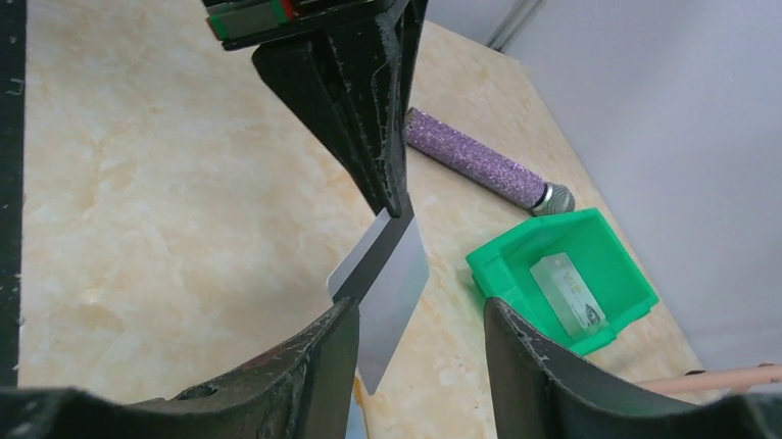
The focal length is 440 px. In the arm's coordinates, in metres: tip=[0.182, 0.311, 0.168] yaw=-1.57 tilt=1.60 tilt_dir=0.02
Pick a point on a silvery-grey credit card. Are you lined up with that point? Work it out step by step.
Silvery-grey credit card: pixel (380, 276)
Going straight down, the gripper lands at: (365, 355)
Error right in the picture: about -0.006 m, after correcting for the viewing angle (in raw pixels, the point is right of the landing spot)
Error up in the picture: about 0.024 m
Picture right, in the arm's axes = (cos(yaw), sin(yaw)) = (cos(-1.57), sin(-1.57)) = (0.001, -1.000)
Picture up, in the arm's axes = (-sin(yaw), cos(yaw)) = (1.000, 0.001)
Move = error right * picture right + error up * picture up = -0.006 * (0.001, -1.000) + 0.024 * (1.000, 0.001) = (0.024, 0.006) m
Goal = tip + move = (0.182, 0.311) + (0.024, 0.006) = (0.206, 0.317) m
Distance to move = sqrt(0.024^2 + 0.006^2) = 0.025 m
Lined up (within 0.02 m)? 0.025 >= 0.02, so no
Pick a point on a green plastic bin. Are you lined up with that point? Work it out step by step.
Green plastic bin: pixel (539, 235)
Going straight down, the gripper lands at: (365, 355)
Error right in the picture: about 0.188 m
Error up in the picture: about 0.204 m
Picture right, in the arm's axes = (cos(yaw), sin(yaw)) = (cos(-1.57), sin(-1.57)) = (0.001, -1.000)
Picture up, in the arm's axes = (-sin(yaw), cos(yaw)) = (1.000, 0.001)
Move = error right * picture right + error up * picture up = 0.188 * (0.001, -1.000) + 0.204 * (1.000, 0.001) = (0.204, -0.188) m
Goal = tip + move = (0.182, 0.311) + (0.204, -0.188) = (0.386, 0.123) m
Distance to move = sqrt(0.204^2 + (-0.188)^2) = 0.277 m
Lined up (within 0.02 m)? 0.277 >= 0.02, so no
